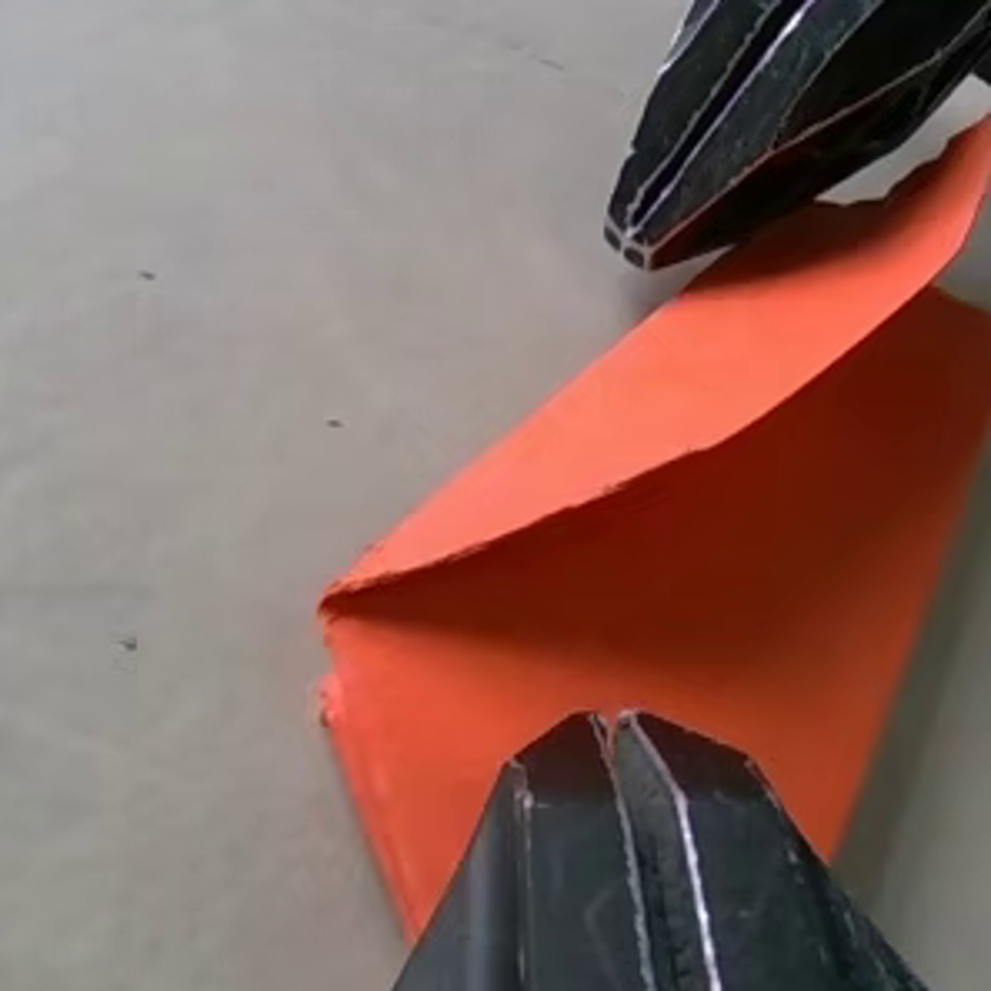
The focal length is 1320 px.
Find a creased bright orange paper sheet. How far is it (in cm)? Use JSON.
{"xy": [505, 605], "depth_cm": 12.6}
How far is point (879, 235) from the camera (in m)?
0.150
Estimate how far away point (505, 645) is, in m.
0.123
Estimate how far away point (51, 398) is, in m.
0.125
